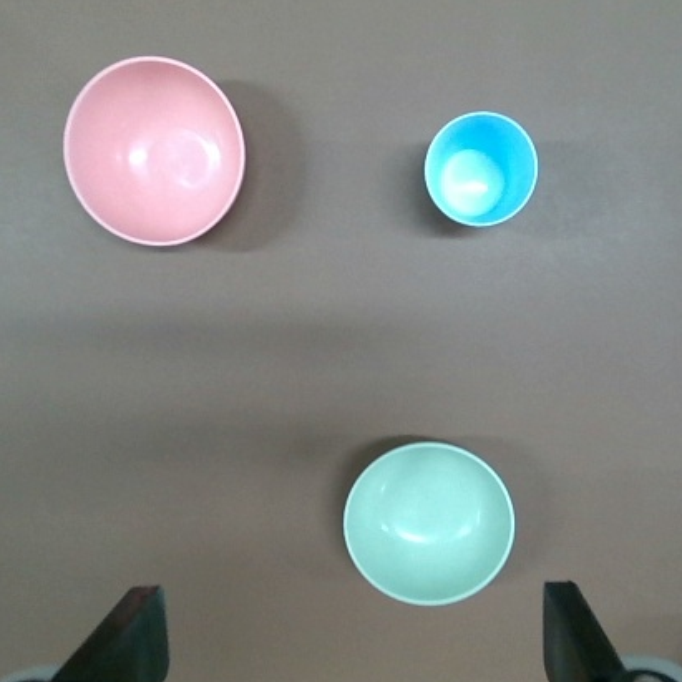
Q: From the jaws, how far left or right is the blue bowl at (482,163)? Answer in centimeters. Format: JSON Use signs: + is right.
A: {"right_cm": 7.9}
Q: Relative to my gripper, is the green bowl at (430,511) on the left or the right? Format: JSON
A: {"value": "right"}
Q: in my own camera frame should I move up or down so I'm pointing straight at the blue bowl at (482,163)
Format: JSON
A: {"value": "up"}
